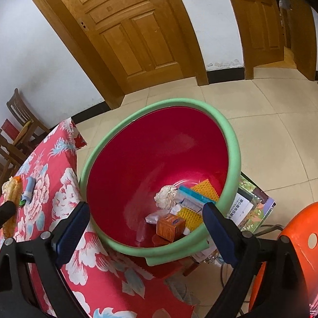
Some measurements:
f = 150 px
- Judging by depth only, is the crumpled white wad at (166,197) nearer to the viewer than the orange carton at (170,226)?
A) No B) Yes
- A) No
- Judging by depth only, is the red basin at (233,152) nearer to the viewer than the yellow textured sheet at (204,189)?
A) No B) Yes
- B) Yes
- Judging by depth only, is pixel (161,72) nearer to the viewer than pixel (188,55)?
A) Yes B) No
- B) No
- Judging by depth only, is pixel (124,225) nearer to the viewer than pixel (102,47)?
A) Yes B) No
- A) Yes
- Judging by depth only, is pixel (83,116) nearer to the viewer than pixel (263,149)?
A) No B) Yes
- A) No
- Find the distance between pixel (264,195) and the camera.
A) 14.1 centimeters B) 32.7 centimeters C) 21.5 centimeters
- B) 32.7 centimeters
